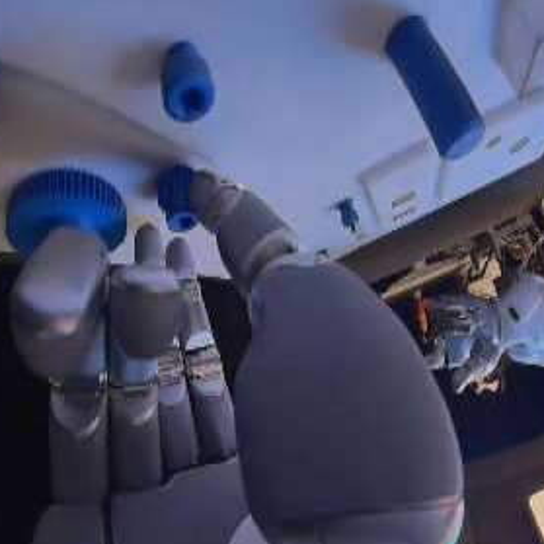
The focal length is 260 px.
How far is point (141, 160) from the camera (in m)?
0.10
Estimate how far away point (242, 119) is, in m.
0.09
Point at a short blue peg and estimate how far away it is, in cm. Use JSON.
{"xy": [188, 78], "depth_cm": 5.0}
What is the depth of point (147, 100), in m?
0.07
